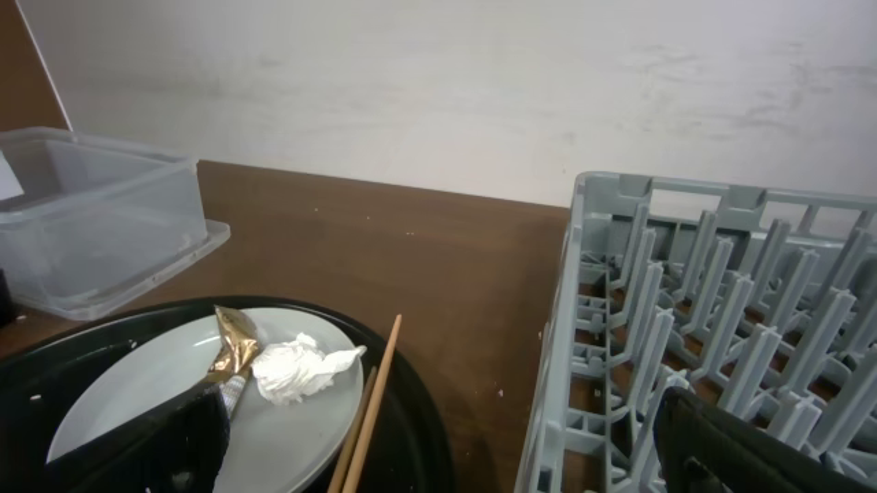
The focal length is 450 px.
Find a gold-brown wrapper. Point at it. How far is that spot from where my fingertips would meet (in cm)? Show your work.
Where the fingertips would meet: pixel (433, 408), depth ≈ 9.5 cm
Gold-brown wrapper: pixel (239, 351), depth ≈ 32.7 cm
Ahead = object depth − fingertip depth = 32.7 − 9.5 = 23.2 cm
Right of the fingertips ≈ -14.4 cm
Down from the fingertips ≈ 4.3 cm
Total distance = √(ahead² + right² + down²) = √(23.2² + (-14.4)² + 4.3²) = 27.6 cm
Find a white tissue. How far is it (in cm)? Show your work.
Position in the image: (293, 370)
Edge pixels: (258, 383), (345, 351)
Size in pixels = √((345 − 258)² + (383 − 351)²) = 93 px
Actual size ≈ 6.1 cm
Distance = focal length × actual size ÷ size in pixels = 450 × 6.1 ÷ 93 = 29.5 cm
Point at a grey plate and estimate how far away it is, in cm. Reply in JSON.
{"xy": [288, 437], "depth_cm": 28.9}
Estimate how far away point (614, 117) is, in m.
0.548
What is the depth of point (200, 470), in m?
0.085
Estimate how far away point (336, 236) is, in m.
0.548
